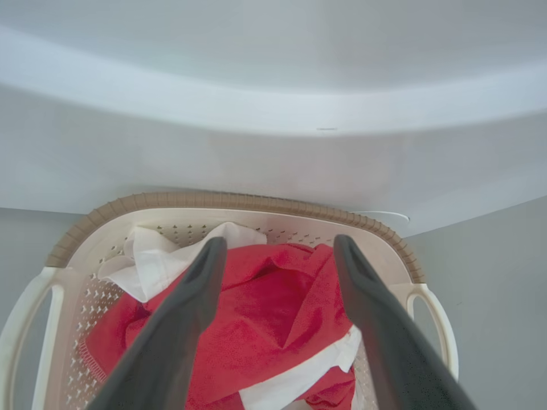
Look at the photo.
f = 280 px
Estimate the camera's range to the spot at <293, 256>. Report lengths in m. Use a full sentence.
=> The depth of the spot at <293, 256> is 0.203 metres.
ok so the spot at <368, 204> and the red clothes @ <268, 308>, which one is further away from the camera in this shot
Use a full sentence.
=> Comparing the red clothes @ <268, 308> and the spot at <368, 204>, the more distant object is the spot at <368, 204>.
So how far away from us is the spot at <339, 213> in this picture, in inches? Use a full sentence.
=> The estimated depth of the spot at <339, 213> from the camera is 9.4 inches.
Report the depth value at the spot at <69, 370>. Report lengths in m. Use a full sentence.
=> From the lens, the spot at <69, 370> is about 0.207 metres away.
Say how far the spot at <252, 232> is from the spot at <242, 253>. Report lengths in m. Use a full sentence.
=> The spot at <252, 232> and the spot at <242, 253> are 0.032 metres apart.
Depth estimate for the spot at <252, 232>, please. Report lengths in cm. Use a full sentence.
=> Along the camera's viewing axis, the spot at <252, 232> is 23.7 centimetres out.
